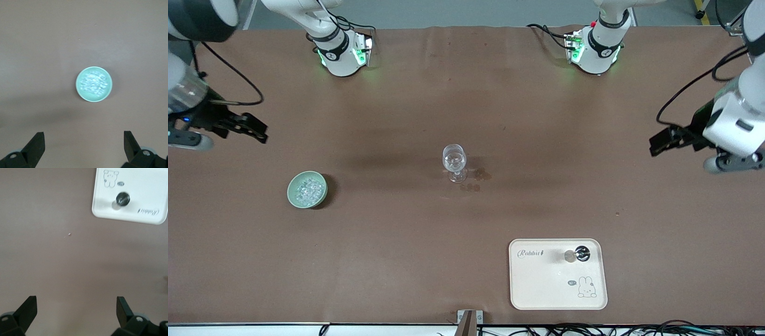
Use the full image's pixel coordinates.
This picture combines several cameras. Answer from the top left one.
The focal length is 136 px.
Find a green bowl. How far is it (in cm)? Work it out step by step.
Pixel: (94, 84)
Edge pixels: (75, 84), (112, 84)
Apparent span = 112 − 75 = 37 px
Physical span ≈ 14.1 cm
Depth = focal length × physical span / apparent span = 136 × 14.1 / 37 = 51.8 cm
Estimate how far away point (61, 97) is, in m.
0.56
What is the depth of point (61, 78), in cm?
55.5
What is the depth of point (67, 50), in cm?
54.4
